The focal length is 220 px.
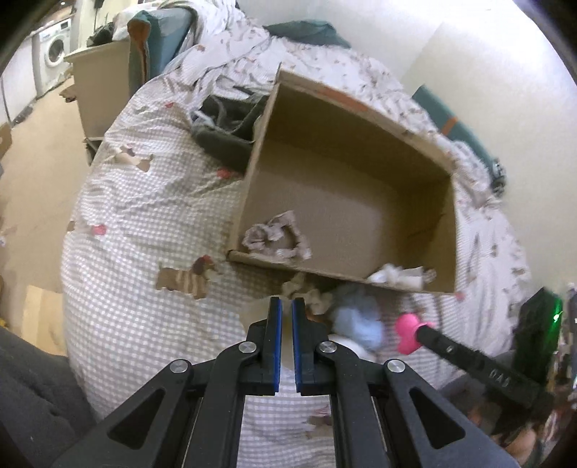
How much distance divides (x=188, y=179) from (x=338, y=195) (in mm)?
207

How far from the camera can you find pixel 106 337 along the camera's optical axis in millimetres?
138

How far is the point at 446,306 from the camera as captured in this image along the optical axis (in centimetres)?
31.2

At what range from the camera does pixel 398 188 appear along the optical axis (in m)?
0.336

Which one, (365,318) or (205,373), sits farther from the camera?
(365,318)

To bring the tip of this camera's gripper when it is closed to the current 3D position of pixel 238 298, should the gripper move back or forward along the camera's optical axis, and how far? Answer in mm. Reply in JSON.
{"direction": "forward", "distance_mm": 88}

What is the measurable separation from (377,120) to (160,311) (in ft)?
1.529

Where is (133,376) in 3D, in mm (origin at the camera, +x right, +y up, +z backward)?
(-129, -112, -131)

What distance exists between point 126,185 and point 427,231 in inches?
17.22

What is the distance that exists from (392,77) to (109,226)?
1.626 metres

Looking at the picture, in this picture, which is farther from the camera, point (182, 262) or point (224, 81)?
point (224, 81)

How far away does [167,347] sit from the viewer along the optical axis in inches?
6.32

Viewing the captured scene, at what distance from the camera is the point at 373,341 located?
0.193 m

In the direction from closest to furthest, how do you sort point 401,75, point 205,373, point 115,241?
point 205,373 < point 115,241 < point 401,75

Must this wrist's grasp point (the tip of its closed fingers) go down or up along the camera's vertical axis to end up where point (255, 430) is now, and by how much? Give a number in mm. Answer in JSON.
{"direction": "down", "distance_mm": 133}

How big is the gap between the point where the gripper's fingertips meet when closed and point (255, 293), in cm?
10.5

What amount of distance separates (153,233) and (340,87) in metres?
0.927

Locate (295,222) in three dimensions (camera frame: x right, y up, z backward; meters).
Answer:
(0.012, 0.028, -0.274)

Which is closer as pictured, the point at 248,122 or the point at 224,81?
the point at 248,122

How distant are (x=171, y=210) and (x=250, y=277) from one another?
12.5 centimetres

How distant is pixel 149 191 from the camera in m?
0.238

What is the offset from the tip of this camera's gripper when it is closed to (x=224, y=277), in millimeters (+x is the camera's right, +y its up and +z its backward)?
(-64, 1, -93)

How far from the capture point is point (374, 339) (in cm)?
19.4

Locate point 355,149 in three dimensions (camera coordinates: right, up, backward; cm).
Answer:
(9.4, 12.9, -27.1)

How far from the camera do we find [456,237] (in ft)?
0.780

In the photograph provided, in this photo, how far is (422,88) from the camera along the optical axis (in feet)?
3.430

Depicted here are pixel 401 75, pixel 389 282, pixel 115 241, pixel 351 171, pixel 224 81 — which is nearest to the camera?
pixel 115 241
